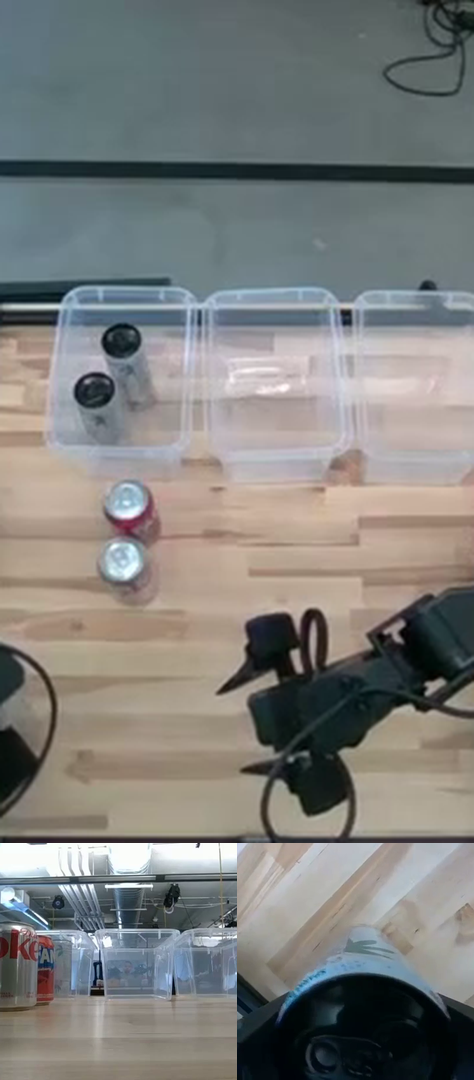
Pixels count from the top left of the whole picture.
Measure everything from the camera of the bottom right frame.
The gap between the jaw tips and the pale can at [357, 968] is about 5 cm.
